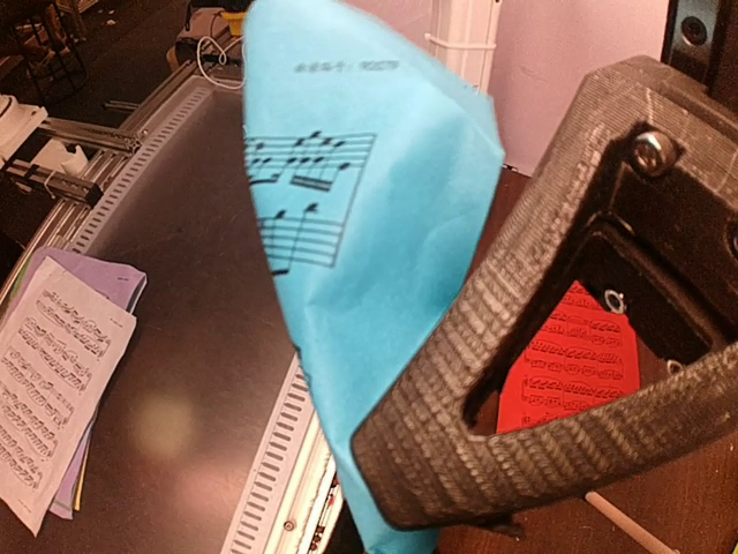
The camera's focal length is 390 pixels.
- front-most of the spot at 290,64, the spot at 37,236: The spot at 290,64.
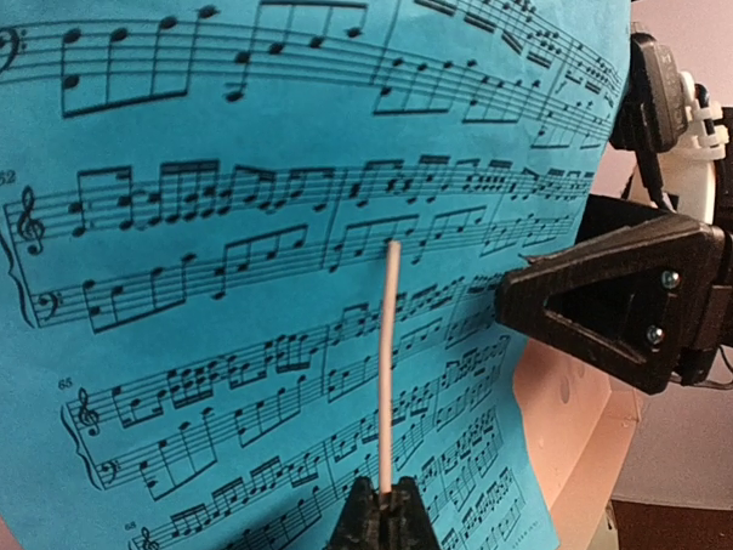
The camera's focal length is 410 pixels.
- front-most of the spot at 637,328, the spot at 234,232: The spot at 234,232.
